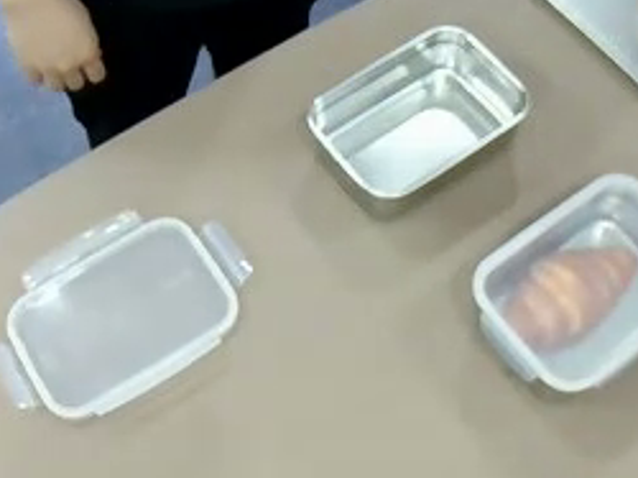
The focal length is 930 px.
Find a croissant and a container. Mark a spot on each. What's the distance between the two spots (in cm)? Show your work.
Croissant: at (570, 292), depth ≈ 77.6 cm
Container: at (616, 210), depth ≈ 77.8 cm
Difference in the image plane ≈ 8.4 cm
Depth difference = 77.8 - 77.6 = 0.2 cm
Straight-line distance = √(difference in the image plane² + depth difference²) = √(8.4² + 0.2²) = 8.4 cm
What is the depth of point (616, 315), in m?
0.768
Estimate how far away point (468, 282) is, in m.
0.790
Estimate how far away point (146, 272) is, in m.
0.805
